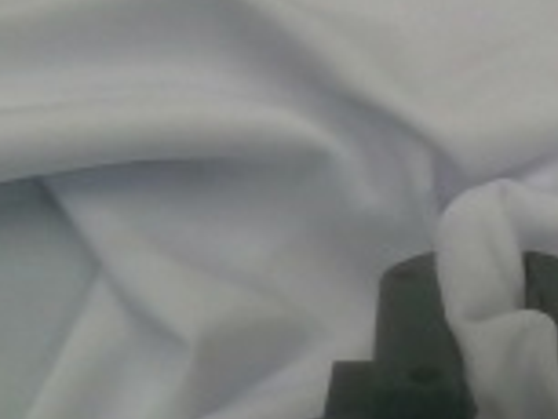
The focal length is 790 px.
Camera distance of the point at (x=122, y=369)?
101 mm

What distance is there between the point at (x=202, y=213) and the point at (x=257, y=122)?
15 mm

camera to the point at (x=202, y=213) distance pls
116 mm

